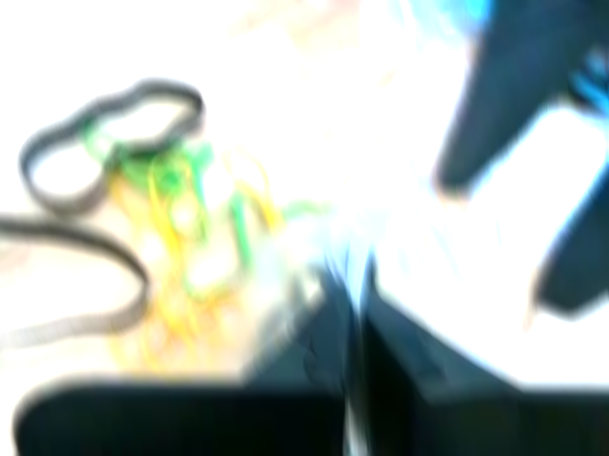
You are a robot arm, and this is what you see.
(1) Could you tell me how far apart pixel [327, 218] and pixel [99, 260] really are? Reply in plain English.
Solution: They're about 6.3 in apart.
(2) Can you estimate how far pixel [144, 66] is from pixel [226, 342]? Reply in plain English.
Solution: Around 9.4 in.
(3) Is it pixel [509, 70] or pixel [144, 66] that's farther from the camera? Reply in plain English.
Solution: I'd go with pixel [144, 66].
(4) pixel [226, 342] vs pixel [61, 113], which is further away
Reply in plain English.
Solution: I think pixel [61, 113].
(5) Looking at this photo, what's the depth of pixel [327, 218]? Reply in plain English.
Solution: Around 12.4 in.
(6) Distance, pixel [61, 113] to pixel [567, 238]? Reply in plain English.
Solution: They're about 12.6 in apart.
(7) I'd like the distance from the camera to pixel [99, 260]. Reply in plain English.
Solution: I'd say 9.9 in.
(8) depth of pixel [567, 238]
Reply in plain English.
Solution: I'd say 4.1 in.
